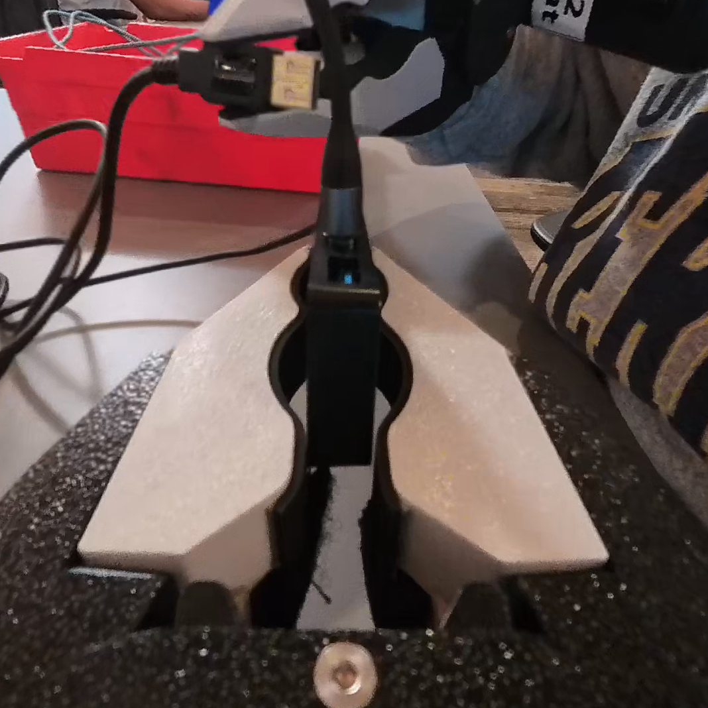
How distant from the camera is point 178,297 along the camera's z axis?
31.4cm

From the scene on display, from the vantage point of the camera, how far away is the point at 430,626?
0.178m

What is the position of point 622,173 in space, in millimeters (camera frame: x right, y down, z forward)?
(140, -98, 276)

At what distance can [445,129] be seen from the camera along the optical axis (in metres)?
0.341

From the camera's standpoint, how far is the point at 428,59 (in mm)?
188

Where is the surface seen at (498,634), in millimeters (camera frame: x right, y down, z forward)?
(14, 27, 56)

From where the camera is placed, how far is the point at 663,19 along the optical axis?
17.9cm

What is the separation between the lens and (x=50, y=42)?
17.55 inches

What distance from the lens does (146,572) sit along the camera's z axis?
0.064 m

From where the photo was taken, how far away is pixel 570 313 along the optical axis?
276 mm

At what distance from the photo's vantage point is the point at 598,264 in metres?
0.259

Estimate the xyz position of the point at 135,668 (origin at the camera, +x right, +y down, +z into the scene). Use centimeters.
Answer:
(-2.1, 2.9, 5.3)
